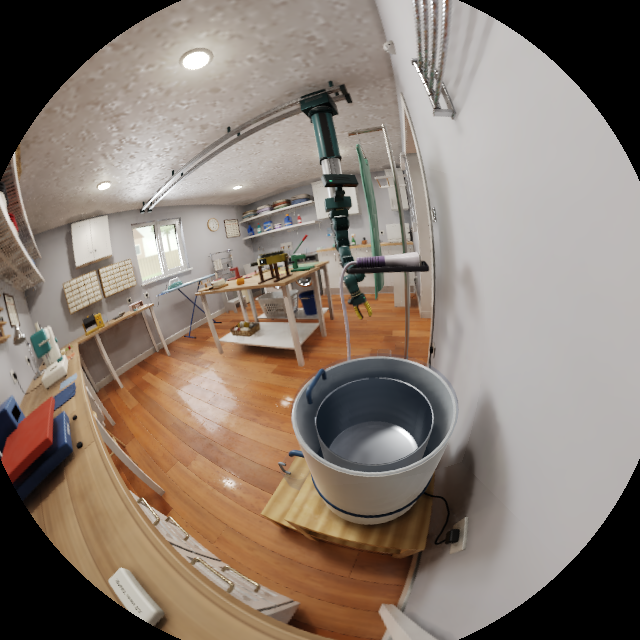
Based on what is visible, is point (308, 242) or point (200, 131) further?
point (308, 242)

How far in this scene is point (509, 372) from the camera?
0.26 meters

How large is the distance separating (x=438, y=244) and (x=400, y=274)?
183.1cm

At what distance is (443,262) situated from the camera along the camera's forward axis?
90.4 centimetres

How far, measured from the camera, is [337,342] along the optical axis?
2.25 metres

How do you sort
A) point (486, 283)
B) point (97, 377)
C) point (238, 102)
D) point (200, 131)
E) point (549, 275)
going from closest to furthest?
point (549, 275) → point (486, 283) → point (238, 102) → point (200, 131) → point (97, 377)

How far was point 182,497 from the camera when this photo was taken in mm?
696

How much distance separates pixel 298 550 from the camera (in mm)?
494

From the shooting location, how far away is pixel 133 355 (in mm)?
2320

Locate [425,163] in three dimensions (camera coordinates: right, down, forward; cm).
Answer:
(61.3, -90.9, 87.3)

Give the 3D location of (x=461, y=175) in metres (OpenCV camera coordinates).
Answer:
(0.405, -0.413, 0.403)

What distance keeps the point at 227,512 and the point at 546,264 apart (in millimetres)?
1381

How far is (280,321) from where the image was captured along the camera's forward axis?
10.293ft

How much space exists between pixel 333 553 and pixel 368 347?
69.61 inches

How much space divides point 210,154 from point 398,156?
2.71 meters

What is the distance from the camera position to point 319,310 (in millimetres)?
2301

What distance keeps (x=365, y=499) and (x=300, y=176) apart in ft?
13.78

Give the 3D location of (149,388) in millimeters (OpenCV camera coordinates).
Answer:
(-1937, 778, 1746)

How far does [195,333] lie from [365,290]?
10.462 ft

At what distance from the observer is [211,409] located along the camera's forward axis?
1444 millimetres

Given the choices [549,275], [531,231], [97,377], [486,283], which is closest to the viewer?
[549,275]

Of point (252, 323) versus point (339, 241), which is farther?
point (252, 323)

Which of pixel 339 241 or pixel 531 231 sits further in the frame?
pixel 339 241
